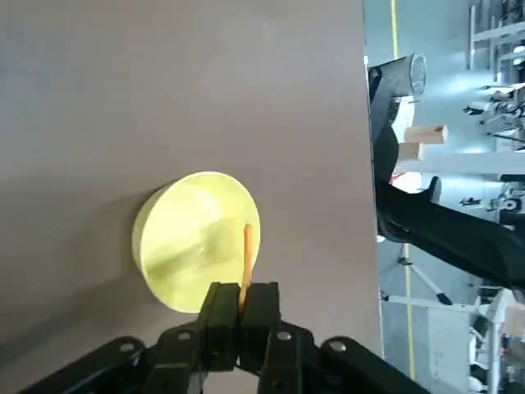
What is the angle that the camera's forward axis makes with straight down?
around 45°
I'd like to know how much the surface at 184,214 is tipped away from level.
around 2°
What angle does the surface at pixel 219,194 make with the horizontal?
around 76°
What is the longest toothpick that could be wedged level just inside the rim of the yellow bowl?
around 0.108m
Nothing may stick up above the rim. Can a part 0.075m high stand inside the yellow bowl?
no
